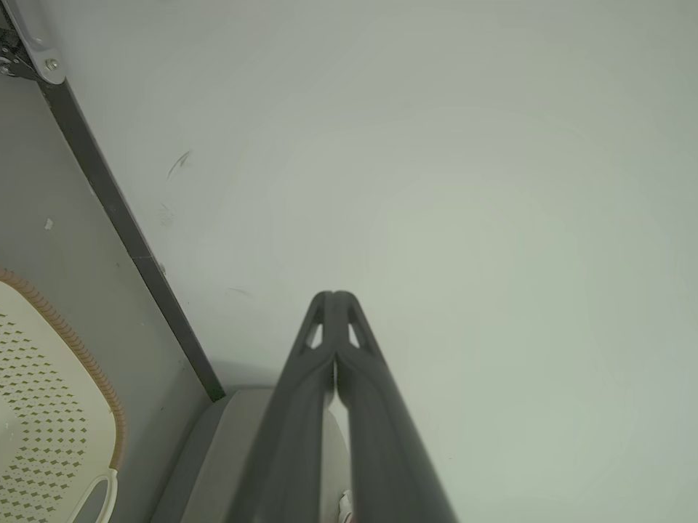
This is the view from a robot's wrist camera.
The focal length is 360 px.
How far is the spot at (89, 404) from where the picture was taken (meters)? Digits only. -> 0.410
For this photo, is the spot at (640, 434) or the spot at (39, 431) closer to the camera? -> spot at (39, 431)
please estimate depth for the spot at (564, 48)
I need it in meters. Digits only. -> 0.436
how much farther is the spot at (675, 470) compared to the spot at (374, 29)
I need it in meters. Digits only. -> 0.410
